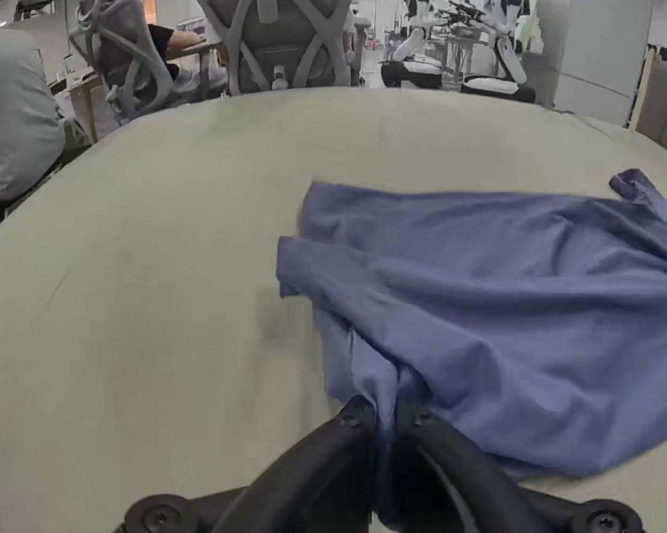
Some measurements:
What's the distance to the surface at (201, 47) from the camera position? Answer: 1108 millimetres.
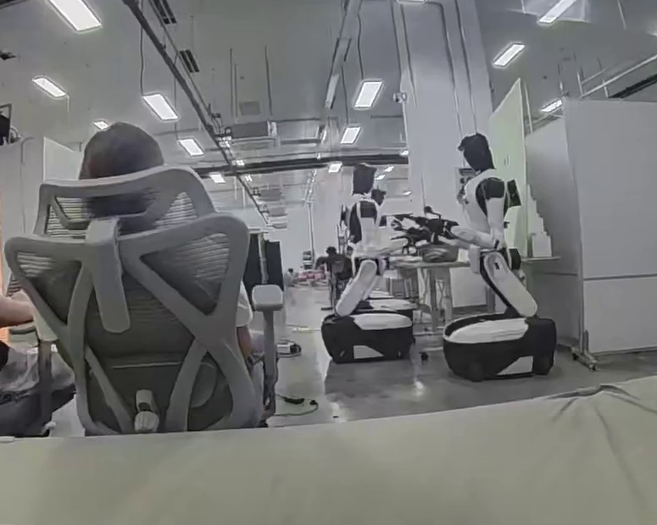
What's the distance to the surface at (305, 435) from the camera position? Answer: 863 millimetres.
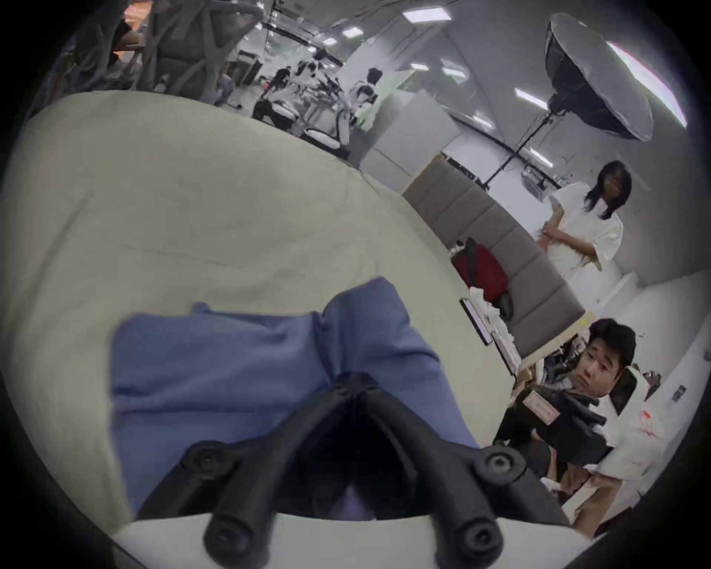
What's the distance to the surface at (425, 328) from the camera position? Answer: 343 millimetres.
